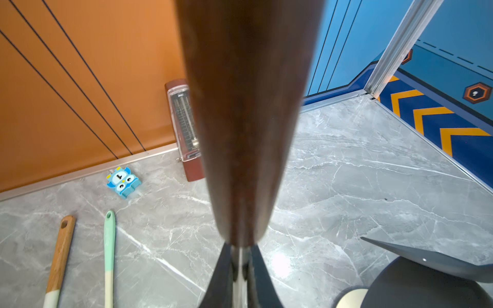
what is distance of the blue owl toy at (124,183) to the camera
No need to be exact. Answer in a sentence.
The blue owl toy at (124,183) appears at a camera distance of 15 in.
